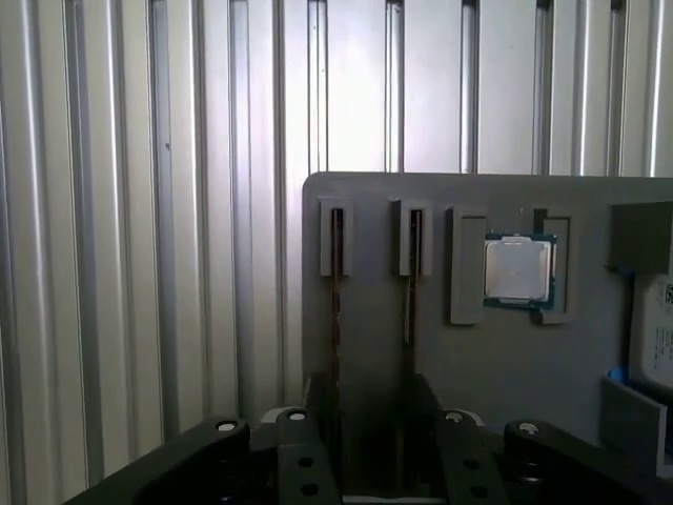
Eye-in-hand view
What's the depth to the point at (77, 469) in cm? 21.9 cm
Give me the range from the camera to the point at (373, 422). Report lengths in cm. 21.6 cm
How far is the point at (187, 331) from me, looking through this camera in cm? 21.7 cm
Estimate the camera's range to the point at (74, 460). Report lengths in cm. 21.9 cm
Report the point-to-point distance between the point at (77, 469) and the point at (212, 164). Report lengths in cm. 17.7 cm
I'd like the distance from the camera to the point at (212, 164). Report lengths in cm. 21.1 cm
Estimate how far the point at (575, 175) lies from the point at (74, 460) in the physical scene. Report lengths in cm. 30.8 cm
